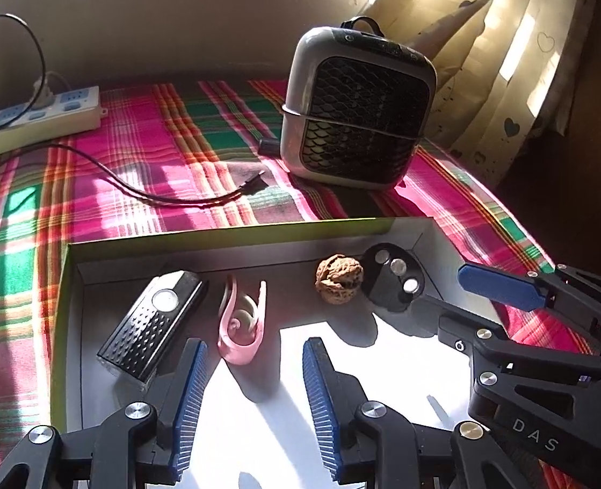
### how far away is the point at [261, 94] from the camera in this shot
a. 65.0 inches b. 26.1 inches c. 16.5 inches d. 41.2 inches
c

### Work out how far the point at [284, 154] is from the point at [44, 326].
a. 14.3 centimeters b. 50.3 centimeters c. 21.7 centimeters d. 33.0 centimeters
c

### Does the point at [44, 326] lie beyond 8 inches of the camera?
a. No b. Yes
a

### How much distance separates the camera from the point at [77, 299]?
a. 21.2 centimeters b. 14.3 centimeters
b

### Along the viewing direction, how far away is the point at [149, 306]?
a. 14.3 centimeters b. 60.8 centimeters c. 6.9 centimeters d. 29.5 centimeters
a

